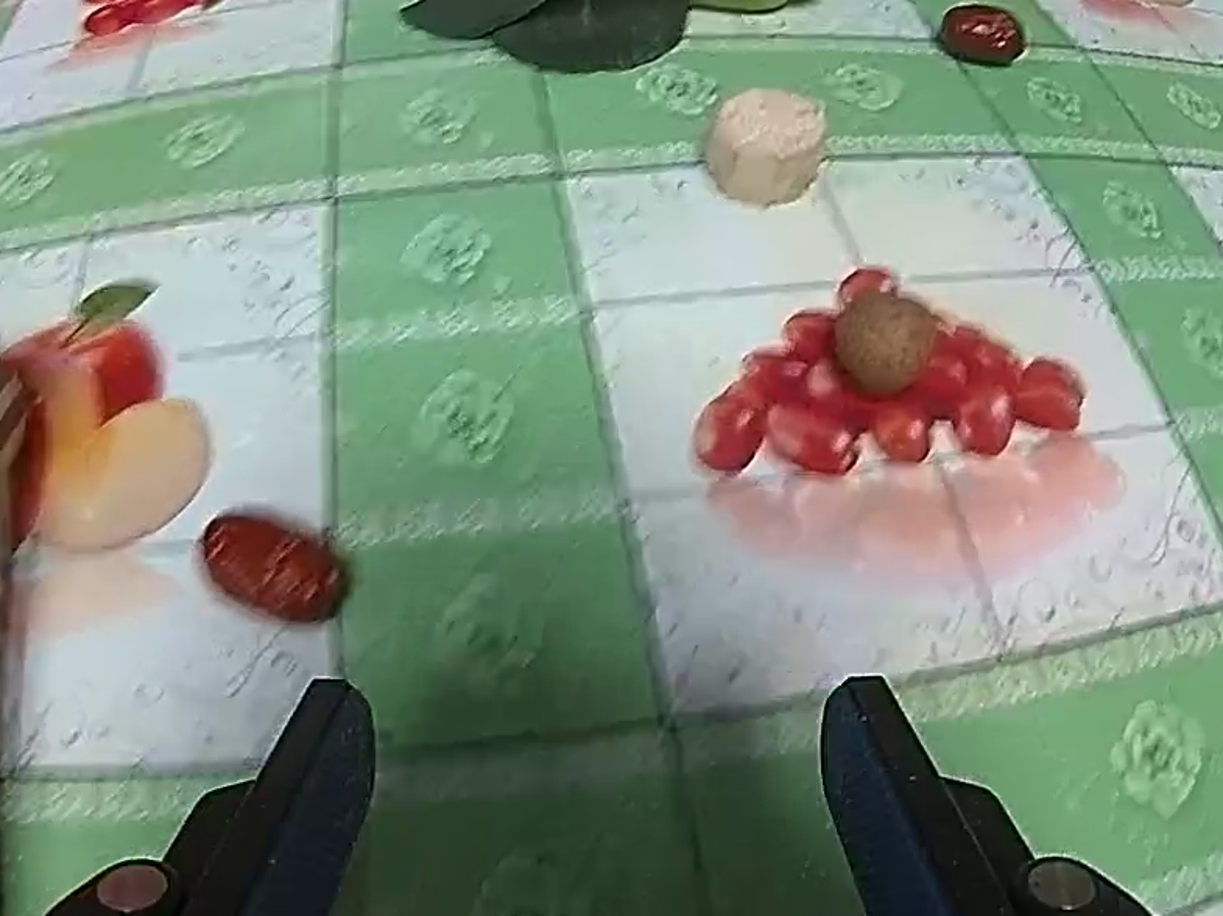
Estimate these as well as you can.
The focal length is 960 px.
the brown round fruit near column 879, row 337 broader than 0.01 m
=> yes
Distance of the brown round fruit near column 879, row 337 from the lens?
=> 19.1 cm
